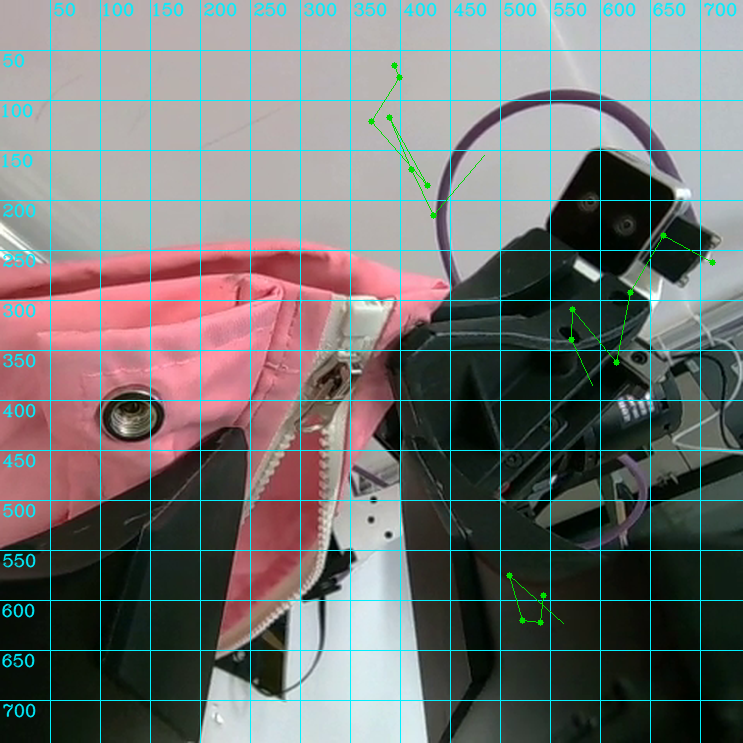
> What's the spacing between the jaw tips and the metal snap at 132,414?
About 5 centimeters.
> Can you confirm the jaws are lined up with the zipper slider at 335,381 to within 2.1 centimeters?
Yes.
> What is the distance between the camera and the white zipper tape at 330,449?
About 16 centimeters.
